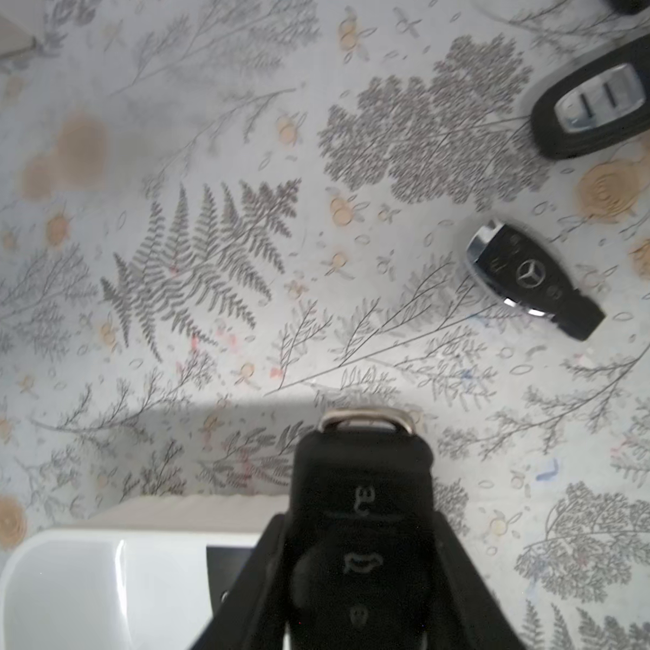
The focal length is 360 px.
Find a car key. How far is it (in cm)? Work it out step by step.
Location: (515, 267)
Edges: (476, 233), (590, 335)
Size in the image = √((590 − 476)² + (335 − 233)²) = 153 px
Actual size ≈ 7.4 cm
Depth = focal length × actual size ÷ size in the image = 360 × 7.4 ÷ 153 = 17.4 cm
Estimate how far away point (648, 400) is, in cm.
18.8
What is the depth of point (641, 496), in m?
0.189
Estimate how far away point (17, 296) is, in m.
0.271
